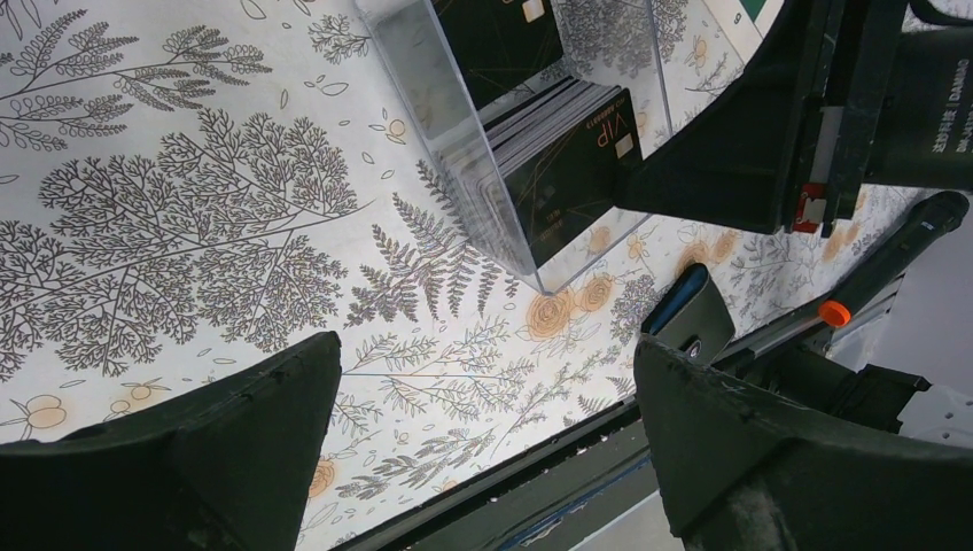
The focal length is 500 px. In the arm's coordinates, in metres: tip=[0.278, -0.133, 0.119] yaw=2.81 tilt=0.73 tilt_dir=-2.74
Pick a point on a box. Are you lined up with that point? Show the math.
Box: pixel (459, 126)
Where the gripper would land, going straight down: (355, 241)
Gap right in the image ~ 0.050 m
Gap up in the image ~ 0.050 m
Image right, in the arm's axes = (cos(yaw), sin(yaw)) = (cos(2.81), sin(2.81)) = (-0.946, 0.326)
Image up, in the arm's axes = (-sin(yaw), cos(yaw)) = (-0.326, -0.946)
Move = gap right * image right + gap up * image up = 0.050 * (-0.946, 0.326) + 0.050 * (-0.326, -0.946) = (-0.064, -0.031) m
Goal = tip + move = (0.278, -0.133) + (-0.064, -0.031) = (0.214, -0.164) m
Length of the move = sqrt((-0.064)**2 + (-0.031)**2) = 0.071 m
Lined up (within 0.02 m)? 0.071 >= 0.02, so no
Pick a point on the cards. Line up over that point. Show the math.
Cards: pixel (562, 161)
Where the gripper would land, going straight down: (355, 241)
Gap right in the image ~ 0.082 m
Gap up in the image ~ 0.038 m
Image right, in the arm's axes = (cos(yaw), sin(yaw)) = (cos(2.81), sin(2.81)) = (-0.946, 0.326)
Image up, in the arm's axes = (-sin(yaw), cos(yaw)) = (-0.326, -0.946)
Move = gap right * image right + gap up * image up = 0.082 * (-0.946, 0.326) + 0.038 * (-0.326, -0.946) = (-0.090, -0.009) m
Goal = tip + move = (0.278, -0.133) + (-0.090, -0.009) = (0.188, -0.142) m
Length of the move = sqrt((-0.090)**2 + (-0.009)**2) = 0.090 m
Lined up before moving (within 0.02 m)? 0.090 >= 0.02, so no
